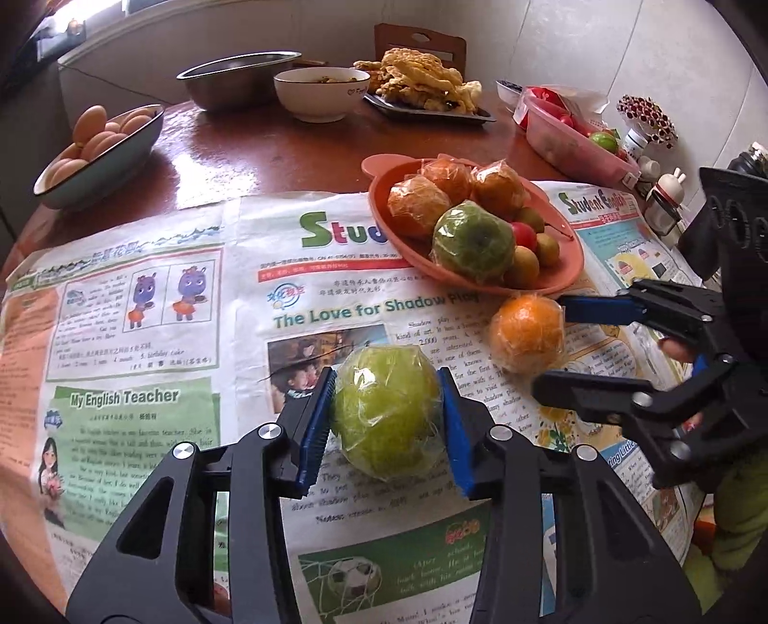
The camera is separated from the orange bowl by 0.19 meters.
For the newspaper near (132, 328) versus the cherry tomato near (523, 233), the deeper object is the cherry tomato.
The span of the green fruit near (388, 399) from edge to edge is 0.04 meters.
